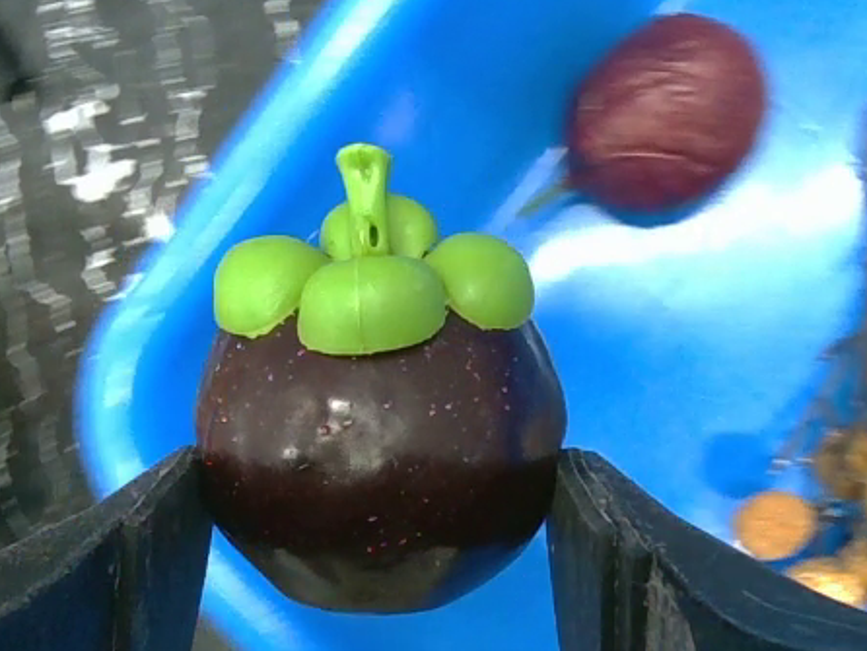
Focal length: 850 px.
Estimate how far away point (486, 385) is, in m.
0.124
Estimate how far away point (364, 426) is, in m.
0.119
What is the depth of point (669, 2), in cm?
27.4
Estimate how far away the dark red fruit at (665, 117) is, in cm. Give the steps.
Real size ≈ 5.4 cm
Edges: (643, 209), (691, 15)
Apparent size = √((691 − 643)² + (209 − 15)²) = 200 px
Distance = focal length × real size ÷ apparent size = 850 × 5.4 ÷ 200 = 22.9 cm
